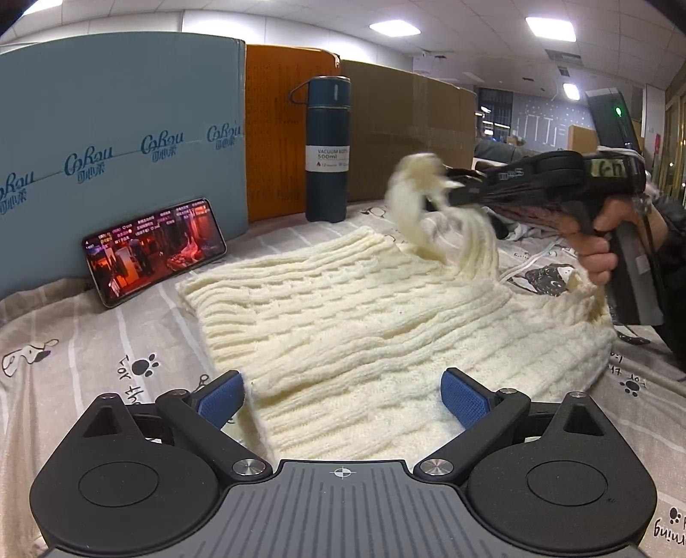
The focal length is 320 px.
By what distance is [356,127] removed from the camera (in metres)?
0.519

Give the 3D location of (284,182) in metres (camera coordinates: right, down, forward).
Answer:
(-0.093, -0.176, 0.473)

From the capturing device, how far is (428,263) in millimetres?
292

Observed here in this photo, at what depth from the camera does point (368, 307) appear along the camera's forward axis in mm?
229

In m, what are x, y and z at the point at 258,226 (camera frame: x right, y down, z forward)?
(-0.126, -0.101, 0.449)

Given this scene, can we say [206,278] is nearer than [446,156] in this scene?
Yes

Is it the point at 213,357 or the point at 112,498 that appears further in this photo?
the point at 213,357

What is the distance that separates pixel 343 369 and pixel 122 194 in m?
0.275

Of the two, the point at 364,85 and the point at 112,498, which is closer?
the point at 112,498

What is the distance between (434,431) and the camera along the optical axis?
137mm

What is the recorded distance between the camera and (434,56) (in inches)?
175.11

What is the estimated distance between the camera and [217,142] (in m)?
0.334

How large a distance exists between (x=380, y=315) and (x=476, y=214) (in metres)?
0.123

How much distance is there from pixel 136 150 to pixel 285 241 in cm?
21.2

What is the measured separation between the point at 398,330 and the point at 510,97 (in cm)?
670.5

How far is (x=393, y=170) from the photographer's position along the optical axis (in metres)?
0.607

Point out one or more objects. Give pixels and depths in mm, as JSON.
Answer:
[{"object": "blue box", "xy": [119, 142], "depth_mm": 229}, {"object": "flask", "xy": [327, 150], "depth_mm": 421}, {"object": "cream sweater", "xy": [365, 318], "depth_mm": 219}, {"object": "bed sheet", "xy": [85, 344], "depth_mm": 182}, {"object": "phone", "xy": [154, 251], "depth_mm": 284}]

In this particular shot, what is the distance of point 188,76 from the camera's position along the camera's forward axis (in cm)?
26.2
